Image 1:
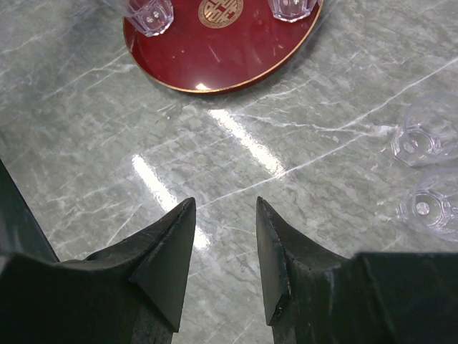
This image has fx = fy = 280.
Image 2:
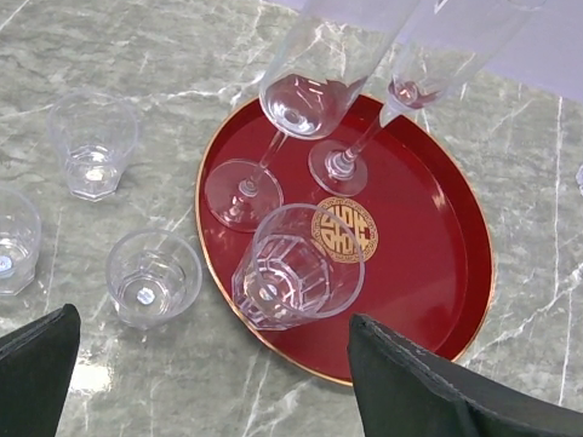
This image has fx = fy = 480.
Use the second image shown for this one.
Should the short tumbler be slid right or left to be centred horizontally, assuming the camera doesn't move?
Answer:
Right
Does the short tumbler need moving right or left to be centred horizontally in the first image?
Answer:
Left
